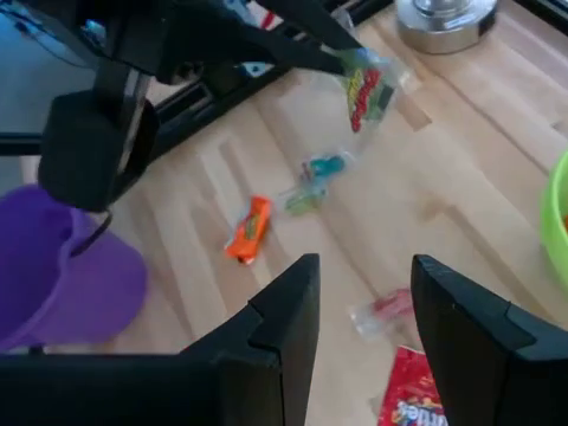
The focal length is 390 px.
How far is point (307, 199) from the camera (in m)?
0.444
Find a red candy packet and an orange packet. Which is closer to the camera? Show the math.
Red candy packet: at (413, 408), depth ≈ 32.5 cm
Orange packet: at (241, 247), depth ≈ 42.6 cm
Compare the depths: 32.5 < 42.6
Closer: red candy packet
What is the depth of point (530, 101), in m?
0.419
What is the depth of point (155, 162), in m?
0.540
